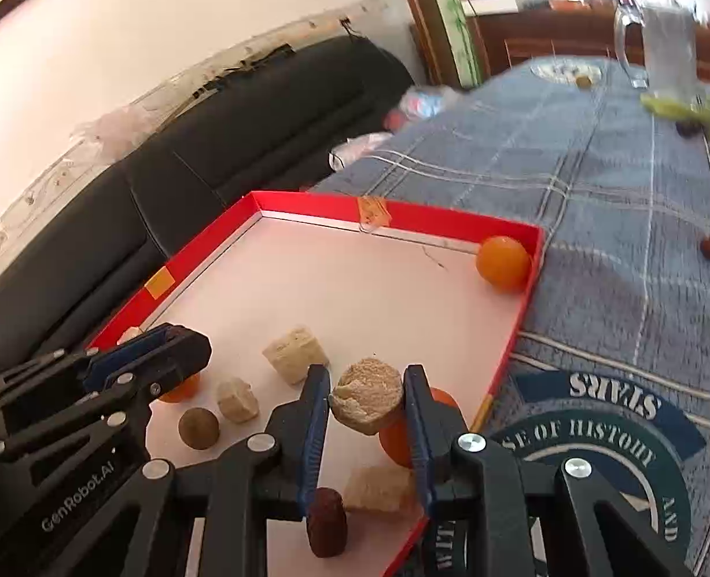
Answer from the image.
Tell me: the spot at pixel (425,281) or the spot at pixel (98,313), which is nearer the camera?
A. the spot at pixel (98,313)
B. the spot at pixel (425,281)
Answer: B
Which sits further from the lens, the spot at pixel (159,29) or the spot at pixel (194,512)?
A. the spot at pixel (159,29)
B. the spot at pixel (194,512)
Answer: A
Give me the range from the camera to the spot at pixel (577,36).
A. 103.1 cm
B. 70.3 cm
Answer: B
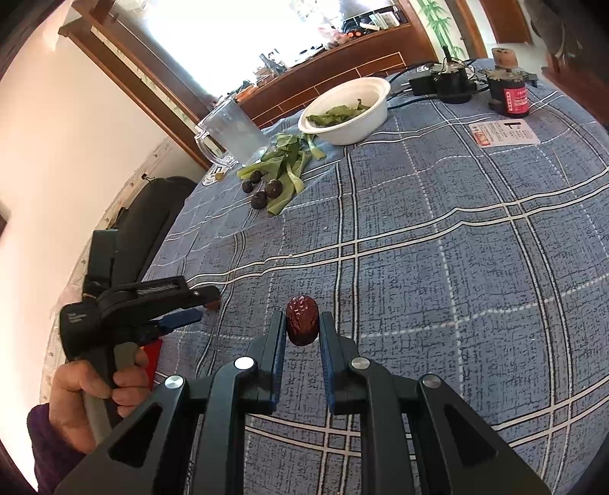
Tell me: the spot at pixel (343,101) or the spot at pixel (375,169), which is nearer the camera?
A. the spot at pixel (343,101)
B. the spot at pixel (375,169)
Answer: B
Which sits further from the lens, the spot at pixel (291,200) or the spot at pixel (464,270)?
A. the spot at pixel (291,200)
B. the spot at pixel (464,270)
Answer: A
Give me the range from the camera to the spot at pixel (355,120).
A. 5.3 cm
B. 24.0 cm
C. 11.2 cm
D. 2.5 cm
Answer: B
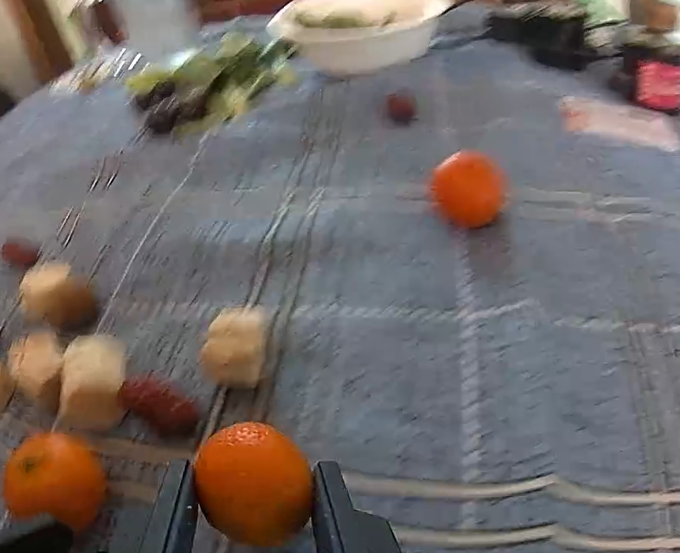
Tell me: the spot at pixel (532,140) or the spot at pixel (625,308), which is nearer the camera?
A. the spot at pixel (532,140)
B. the spot at pixel (625,308)
Answer: B
Which sits further from the lens, the spot at pixel (275,122) or the spot at pixel (446,268)?
A. the spot at pixel (275,122)
B. the spot at pixel (446,268)
Answer: A
Give me the range from the camera to the spot at pixel (604,252).
A. 55.8 cm
B. 94.7 cm
C. 32.9 cm
D. 19.4 cm
Answer: D
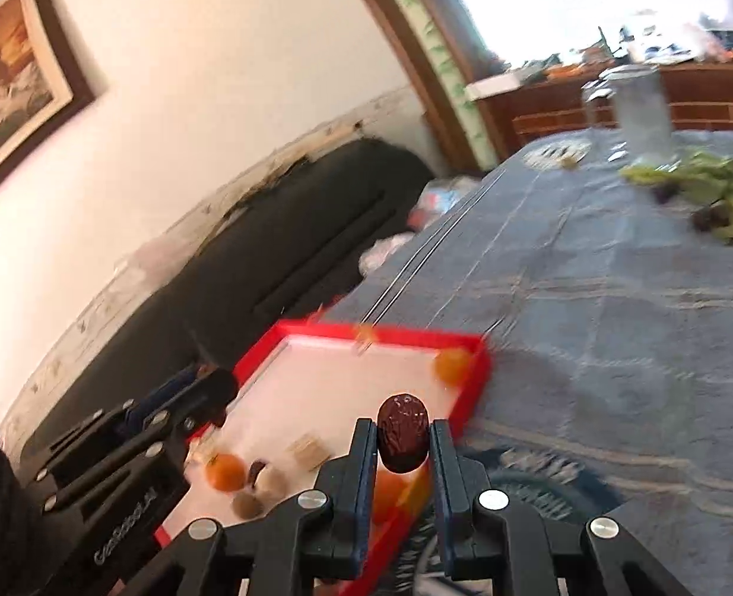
Tell me: the spot at pixel (451,476) or the spot at pixel (180,160), which is nearer the camera?
A. the spot at pixel (180,160)
B. the spot at pixel (451,476)
Answer: B
Which sits further from the lens, the spot at pixel (164,330) or the spot at pixel (196,194)?
A. the spot at pixel (164,330)
B. the spot at pixel (196,194)
Answer: B
Give me the range from the camera to the spot at pixel (555,367).
A. 13.2 cm
B. 7.7 cm
C. 22.5 cm
Answer: C
